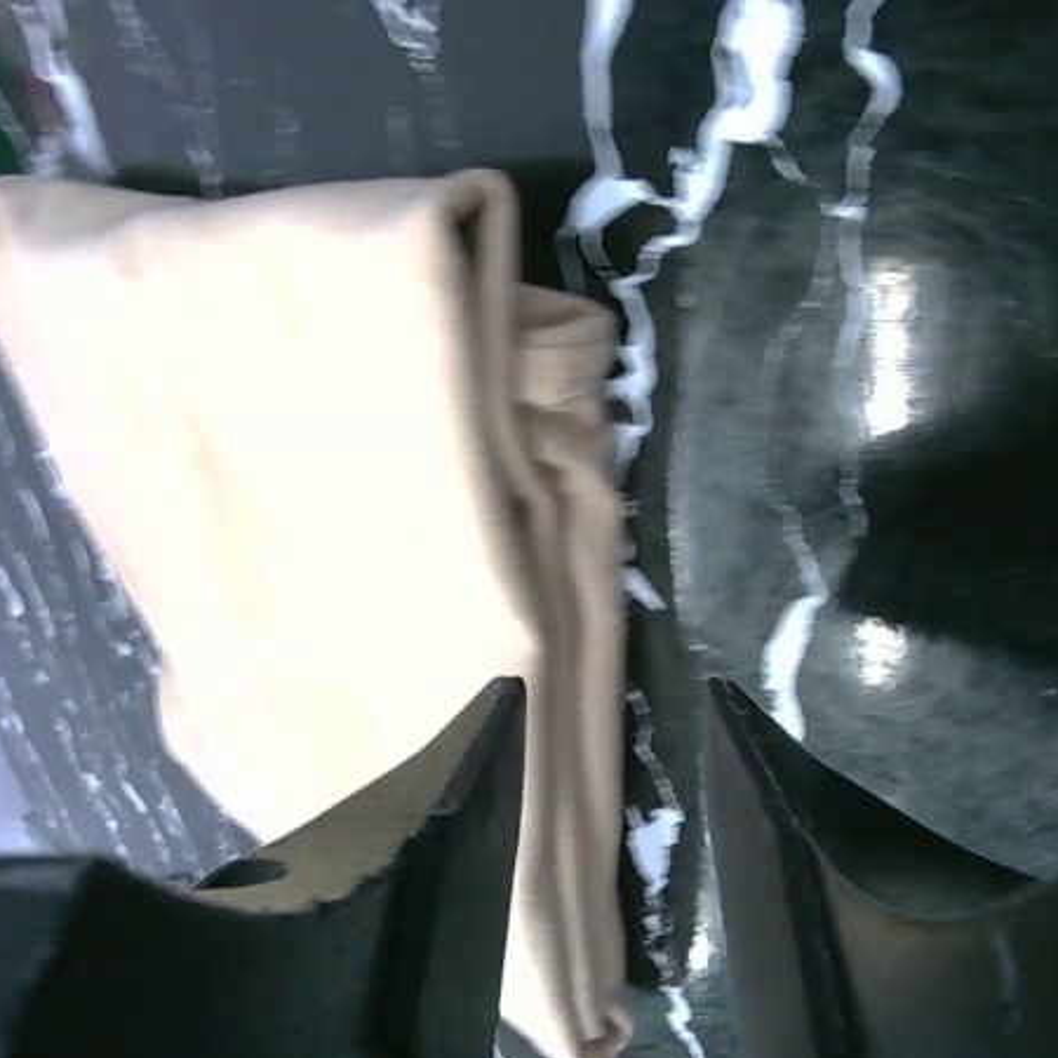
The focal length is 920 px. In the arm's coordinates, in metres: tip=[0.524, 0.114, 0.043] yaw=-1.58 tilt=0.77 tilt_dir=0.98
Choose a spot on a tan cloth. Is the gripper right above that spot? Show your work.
Tan cloth: at (323, 429)
Going straight down, the gripper lands at: (727, 613)
Offset right in the image ≈ -0.075 m
Offset up in the image ≈ 0.029 m
Image right, in the arm's axes = (cos(yaw), sin(yaw)) = (cos(-1.58), sin(-1.58)) = (-0.009, -1.000)
Image up, in the arm's axes = (-sin(yaw), cos(yaw)) = (1.000, -0.009)
Move = offset right × image right + offset up × image up = -0.075 × (-0.009, -1.000) + 0.029 × (1.000, -0.009) = (0.030, 0.075) m
Target = tip + move = (0.524, 0.114) + (0.030, 0.075) = (0.554, 0.189) m
Length of the move = √(0.030² + 0.075²) = 0.081 m
Lined up (within 0.02 m)? 0.081 ≥ 0.02, so no
